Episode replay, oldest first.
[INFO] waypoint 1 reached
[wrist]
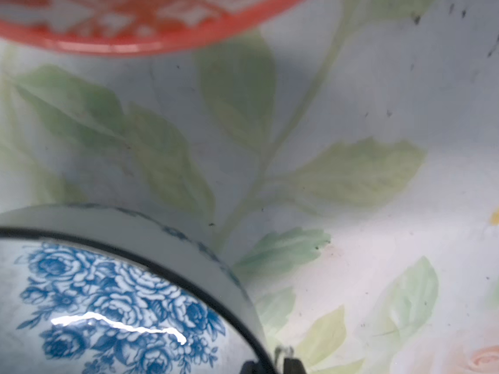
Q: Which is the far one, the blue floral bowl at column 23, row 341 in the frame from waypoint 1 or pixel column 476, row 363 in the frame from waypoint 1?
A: Pixel column 476, row 363 in the frame from waypoint 1.
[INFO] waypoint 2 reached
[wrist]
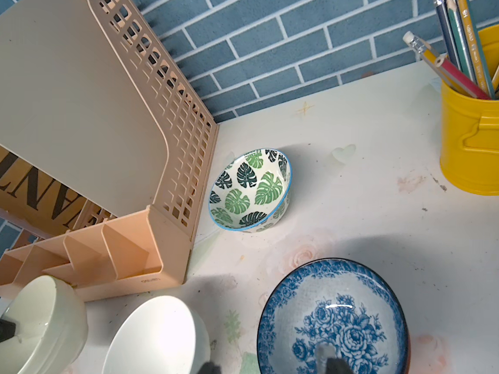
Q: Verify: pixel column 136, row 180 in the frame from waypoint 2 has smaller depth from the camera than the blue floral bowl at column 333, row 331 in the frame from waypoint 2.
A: No.
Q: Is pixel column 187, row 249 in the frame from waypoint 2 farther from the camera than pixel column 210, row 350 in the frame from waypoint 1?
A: Yes.
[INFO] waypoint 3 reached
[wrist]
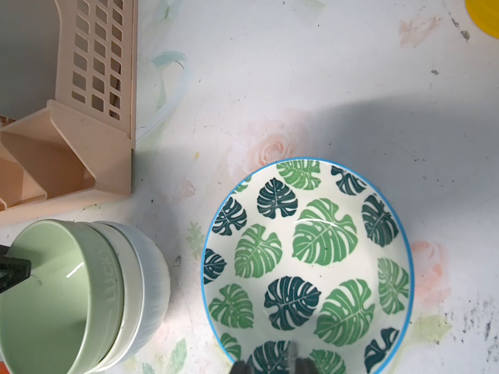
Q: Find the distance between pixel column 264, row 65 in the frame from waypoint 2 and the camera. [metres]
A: 0.532 metres.
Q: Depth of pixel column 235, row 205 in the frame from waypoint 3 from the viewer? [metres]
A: 0.195 metres.
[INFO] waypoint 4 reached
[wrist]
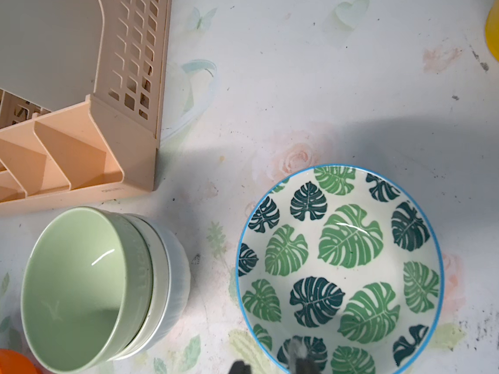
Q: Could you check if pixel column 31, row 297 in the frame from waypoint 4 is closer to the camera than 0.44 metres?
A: Yes.
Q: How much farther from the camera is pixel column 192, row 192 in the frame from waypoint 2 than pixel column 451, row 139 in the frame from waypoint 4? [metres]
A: 0.256 metres.
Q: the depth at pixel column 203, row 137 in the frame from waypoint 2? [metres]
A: 0.563 metres.
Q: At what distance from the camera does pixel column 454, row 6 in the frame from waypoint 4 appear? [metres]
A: 0.269 metres.
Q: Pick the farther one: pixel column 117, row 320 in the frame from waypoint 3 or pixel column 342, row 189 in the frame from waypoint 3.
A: Pixel column 117, row 320 in the frame from waypoint 3.
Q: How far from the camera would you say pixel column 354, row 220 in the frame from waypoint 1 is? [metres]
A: 0.122 metres.
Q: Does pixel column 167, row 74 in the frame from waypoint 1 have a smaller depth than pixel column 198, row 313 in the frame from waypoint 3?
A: Yes.
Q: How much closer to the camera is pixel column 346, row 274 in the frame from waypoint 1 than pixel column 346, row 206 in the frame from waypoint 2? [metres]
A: 0.232 metres.
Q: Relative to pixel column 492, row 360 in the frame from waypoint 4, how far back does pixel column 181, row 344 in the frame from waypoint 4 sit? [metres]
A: 0.103 metres.
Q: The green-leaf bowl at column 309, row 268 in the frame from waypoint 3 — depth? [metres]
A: 0.206 metres.
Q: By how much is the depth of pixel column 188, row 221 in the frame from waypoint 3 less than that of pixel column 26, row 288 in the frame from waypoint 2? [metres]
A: 0.049 metres.
